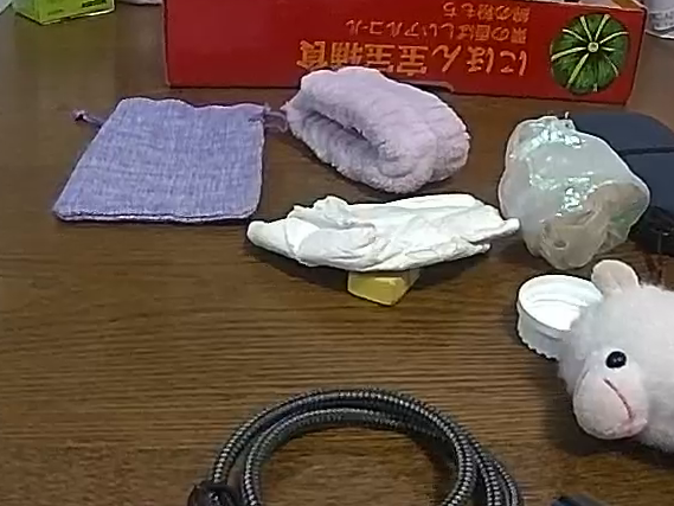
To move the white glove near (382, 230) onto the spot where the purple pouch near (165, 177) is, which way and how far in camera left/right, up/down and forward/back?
Left: 10 cm, then up: 3 cm, then forward: 8 cm
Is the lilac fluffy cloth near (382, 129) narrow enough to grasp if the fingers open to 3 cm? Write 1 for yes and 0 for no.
0
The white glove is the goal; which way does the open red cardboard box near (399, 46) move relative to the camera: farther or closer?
Closer
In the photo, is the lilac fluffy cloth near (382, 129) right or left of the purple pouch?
Right
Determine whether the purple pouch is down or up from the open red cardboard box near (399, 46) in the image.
Down
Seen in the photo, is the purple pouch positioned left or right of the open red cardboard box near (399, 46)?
Left
